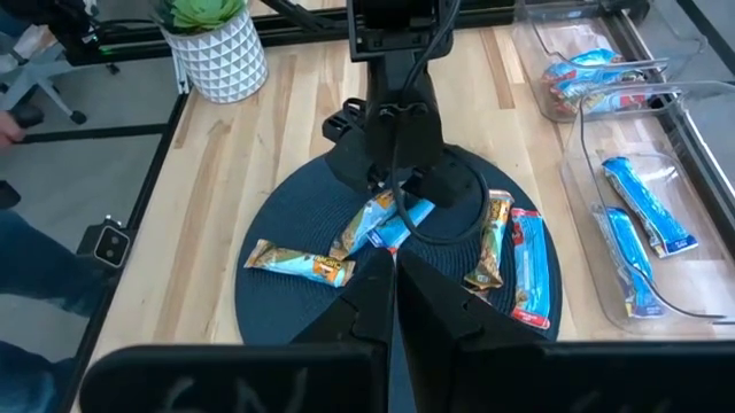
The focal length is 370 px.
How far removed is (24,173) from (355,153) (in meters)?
2.168

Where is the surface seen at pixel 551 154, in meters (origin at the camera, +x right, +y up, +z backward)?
(0.252, 0.065, -0.501)

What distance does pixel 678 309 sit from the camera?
0.381 metres

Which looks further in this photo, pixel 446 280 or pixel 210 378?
pixel 446 280

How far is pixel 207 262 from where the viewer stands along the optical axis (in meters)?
0.474

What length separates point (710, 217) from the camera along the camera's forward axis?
42.9 centimetres

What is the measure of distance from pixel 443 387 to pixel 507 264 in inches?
15.26

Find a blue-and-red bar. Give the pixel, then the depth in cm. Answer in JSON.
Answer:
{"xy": [531, 266], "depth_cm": 39.9}

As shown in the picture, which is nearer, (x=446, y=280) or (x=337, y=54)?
(x=446, y=280)

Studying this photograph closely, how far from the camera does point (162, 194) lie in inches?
21.29

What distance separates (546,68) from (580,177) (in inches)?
7.62

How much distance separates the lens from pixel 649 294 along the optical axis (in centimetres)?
36.9

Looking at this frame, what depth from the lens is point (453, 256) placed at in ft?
1.430

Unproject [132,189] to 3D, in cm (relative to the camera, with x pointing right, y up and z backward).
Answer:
(-103.0, 5.8, -164.9)

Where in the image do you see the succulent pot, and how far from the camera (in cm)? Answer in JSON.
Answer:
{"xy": [214, 41], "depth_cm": 53.6}

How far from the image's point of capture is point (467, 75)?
0.600 m

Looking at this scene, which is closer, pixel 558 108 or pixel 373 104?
pixel 373 104

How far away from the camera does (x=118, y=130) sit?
73.89 inches

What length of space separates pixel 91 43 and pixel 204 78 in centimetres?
32.8
